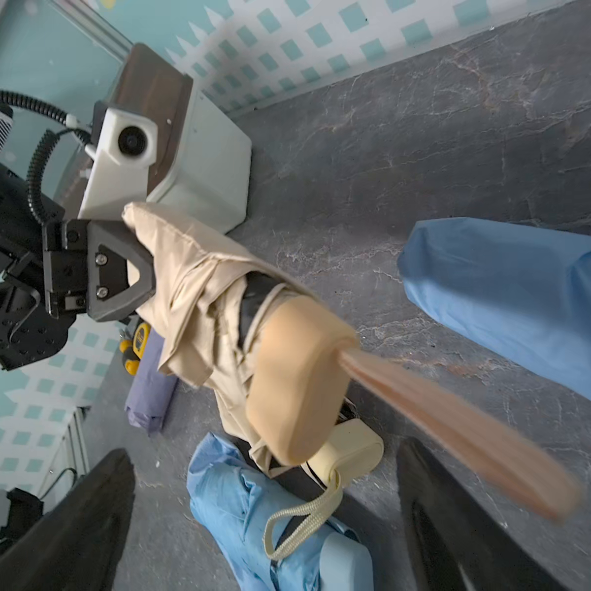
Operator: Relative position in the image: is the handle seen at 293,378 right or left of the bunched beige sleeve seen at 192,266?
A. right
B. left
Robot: A.
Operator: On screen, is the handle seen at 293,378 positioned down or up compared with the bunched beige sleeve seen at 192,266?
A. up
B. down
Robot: B.
